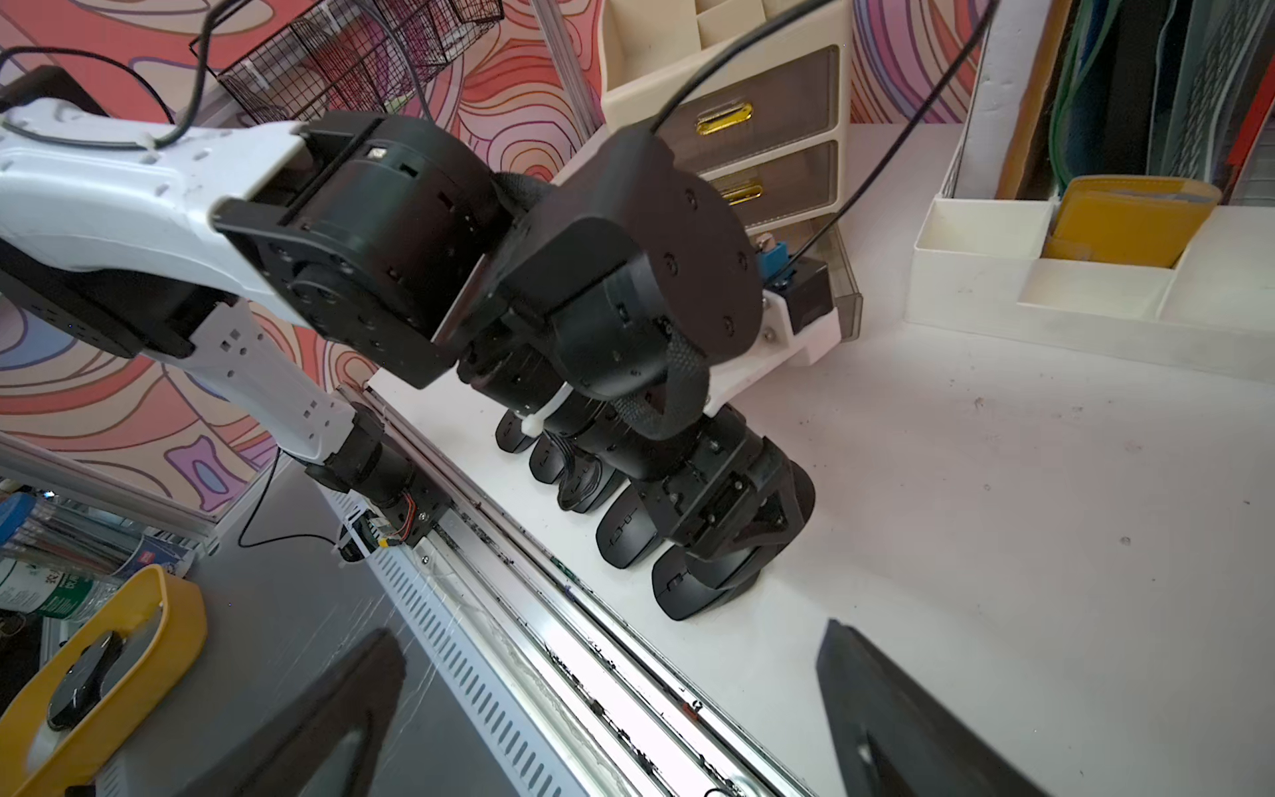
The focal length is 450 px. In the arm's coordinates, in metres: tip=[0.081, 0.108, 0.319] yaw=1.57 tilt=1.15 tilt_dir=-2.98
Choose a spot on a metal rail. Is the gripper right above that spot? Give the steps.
Metal rail: at (552, 621)
Spot straight below the gripper: (763, 737)
Error right in the picture ~ -0.184 m
Error up in the picture ~ 0.086 m
Picture right, in the arm's axes = (cos(yaw), sin(yaw)) = (cos(1.57), sin(1.57)) = (0.001, 1.000)
Picture up, in the arm's axes = (-sin(yaw), cos(yaw)) = (-1.000, 0.001)
Move = error right * picture right + error up * picture up = -0.184 * (0.001, 1.000) + 0.086 * (-1.000, 0.001) = (-0.086, -0.184) m
Goal = tip + move = (0.081, 0.108) + (-0.086, -0.184) = (-0.005, -0.076) m
Length of the move = sqrt((-0.086)**2 + (-0.184)**2) = 0.203 m
Lined up (within 0.02 m)? 0.203 >= 0.02, so no
